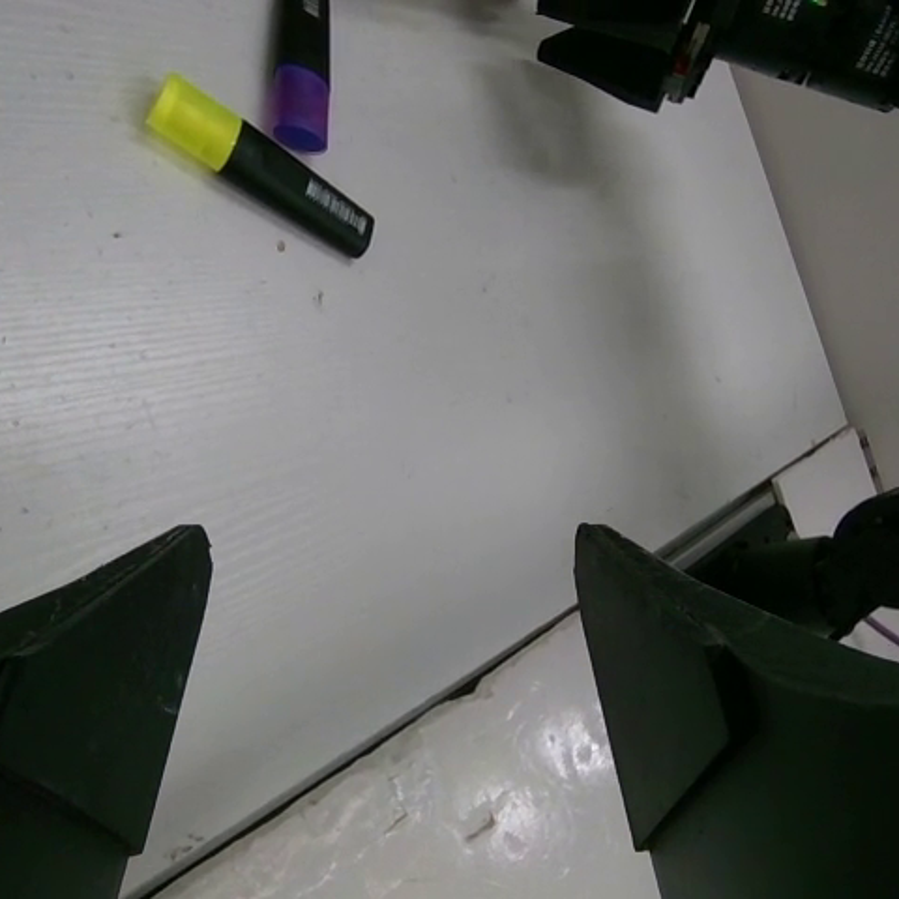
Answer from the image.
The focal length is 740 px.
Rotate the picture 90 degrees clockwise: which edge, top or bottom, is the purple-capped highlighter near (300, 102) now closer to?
top
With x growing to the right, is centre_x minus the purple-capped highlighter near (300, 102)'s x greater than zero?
yes
